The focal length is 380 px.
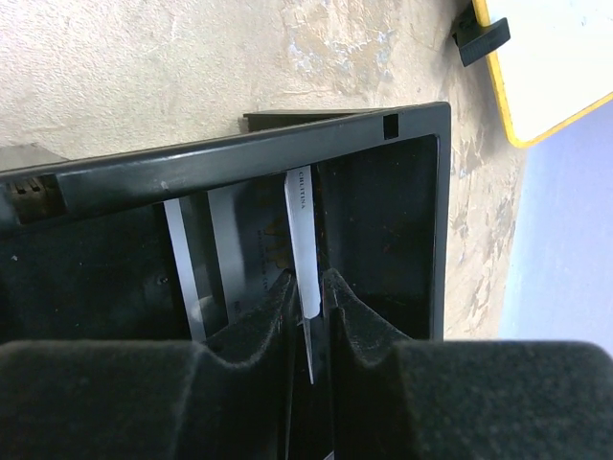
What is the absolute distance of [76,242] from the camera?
13.1 cm

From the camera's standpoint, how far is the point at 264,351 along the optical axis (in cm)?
6.9

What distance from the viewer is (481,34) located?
218 millimetres

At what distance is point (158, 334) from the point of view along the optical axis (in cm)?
15.8

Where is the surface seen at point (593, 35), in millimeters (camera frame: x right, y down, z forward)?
(186, -132, 247)

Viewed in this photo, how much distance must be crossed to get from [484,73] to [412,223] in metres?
0.198

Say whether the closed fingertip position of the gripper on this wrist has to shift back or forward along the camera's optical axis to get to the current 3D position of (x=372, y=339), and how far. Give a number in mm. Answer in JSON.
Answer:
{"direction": "back", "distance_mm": 71}

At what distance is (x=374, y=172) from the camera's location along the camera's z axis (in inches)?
6.25

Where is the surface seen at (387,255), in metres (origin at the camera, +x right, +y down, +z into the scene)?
(0.034, 0.009, 0.172)

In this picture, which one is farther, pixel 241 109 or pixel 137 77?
pixel 241 109

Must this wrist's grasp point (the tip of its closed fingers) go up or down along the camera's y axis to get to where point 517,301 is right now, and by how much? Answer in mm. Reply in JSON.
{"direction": "down", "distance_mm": 60}

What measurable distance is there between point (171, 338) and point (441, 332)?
0.118m

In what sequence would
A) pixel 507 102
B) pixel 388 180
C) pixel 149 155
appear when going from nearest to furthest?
pixel 149 155
pixel 388 180
pixel 507 102

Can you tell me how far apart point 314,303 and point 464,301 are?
203 millimetres

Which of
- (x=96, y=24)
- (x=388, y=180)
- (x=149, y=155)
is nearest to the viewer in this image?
(x=149, y=155)

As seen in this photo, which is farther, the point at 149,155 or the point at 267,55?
the point at 267,55

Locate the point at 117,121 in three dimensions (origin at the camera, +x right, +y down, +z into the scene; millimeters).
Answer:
(-70, -41, 134)

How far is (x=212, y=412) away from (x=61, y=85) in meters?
0.127

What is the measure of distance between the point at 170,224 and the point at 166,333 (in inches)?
1.93

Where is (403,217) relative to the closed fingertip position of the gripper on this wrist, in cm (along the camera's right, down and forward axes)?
(3.9, -2.3, 0.6)

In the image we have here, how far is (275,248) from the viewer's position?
0.178 metres

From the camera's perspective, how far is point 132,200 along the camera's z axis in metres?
0.068

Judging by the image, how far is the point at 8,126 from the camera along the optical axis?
0.376 feet

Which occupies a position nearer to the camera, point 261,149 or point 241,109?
point 261,149

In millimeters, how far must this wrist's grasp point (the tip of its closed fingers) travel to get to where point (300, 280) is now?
45

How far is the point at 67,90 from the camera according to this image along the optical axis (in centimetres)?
12.2

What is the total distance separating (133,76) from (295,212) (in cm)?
8.7
